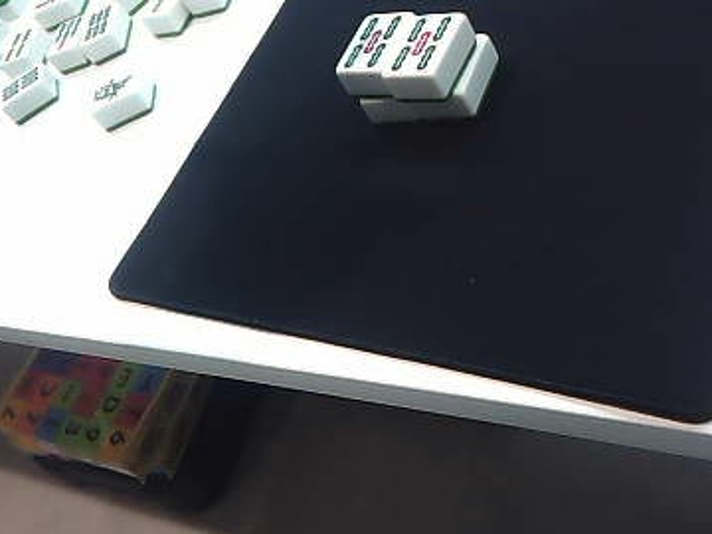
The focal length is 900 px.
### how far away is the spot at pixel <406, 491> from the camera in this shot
52.8 in

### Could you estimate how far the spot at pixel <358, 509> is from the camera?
53.5 in

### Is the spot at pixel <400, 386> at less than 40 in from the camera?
yep

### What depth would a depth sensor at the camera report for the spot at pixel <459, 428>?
53.7 in

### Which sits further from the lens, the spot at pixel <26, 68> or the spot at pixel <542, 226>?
the spot at pixel <26, 68>

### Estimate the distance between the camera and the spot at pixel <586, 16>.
19.2 in

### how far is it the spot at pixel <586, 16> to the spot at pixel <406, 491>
38.4 in

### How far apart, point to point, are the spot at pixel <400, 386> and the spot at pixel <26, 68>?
20.6 in

